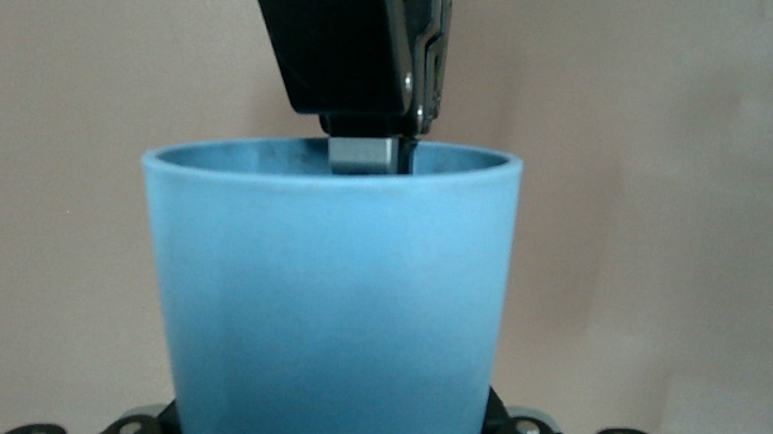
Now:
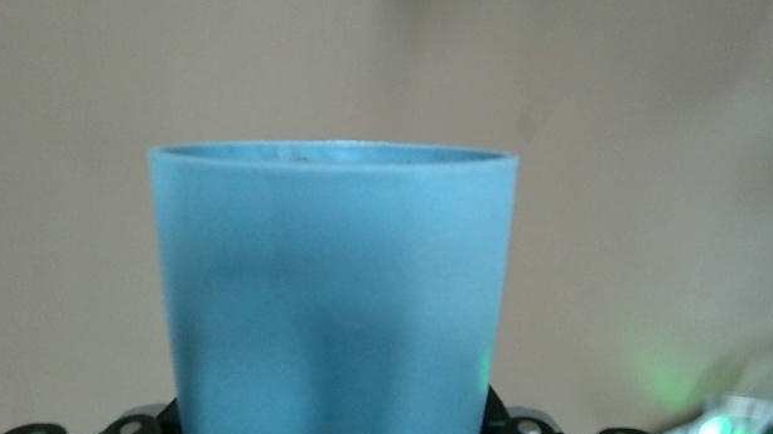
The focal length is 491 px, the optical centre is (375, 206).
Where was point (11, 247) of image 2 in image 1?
out of view
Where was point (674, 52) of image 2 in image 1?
[530, 305]
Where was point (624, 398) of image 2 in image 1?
out of view
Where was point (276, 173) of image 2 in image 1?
moved
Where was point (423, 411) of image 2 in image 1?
moved
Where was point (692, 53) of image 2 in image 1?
[546, 306]
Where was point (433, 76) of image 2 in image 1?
hidden
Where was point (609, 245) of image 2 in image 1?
out of view
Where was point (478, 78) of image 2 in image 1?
hidden
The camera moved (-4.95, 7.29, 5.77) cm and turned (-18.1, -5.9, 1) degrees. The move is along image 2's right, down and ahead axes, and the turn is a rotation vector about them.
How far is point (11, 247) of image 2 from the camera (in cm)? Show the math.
Match in image 1: out of view, so can't triangulate
Estimated depth: about 44.1 cm
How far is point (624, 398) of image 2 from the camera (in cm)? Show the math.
Match in image 1: out of view, so can't triangulate
Estimated depth: about 55.5 cm
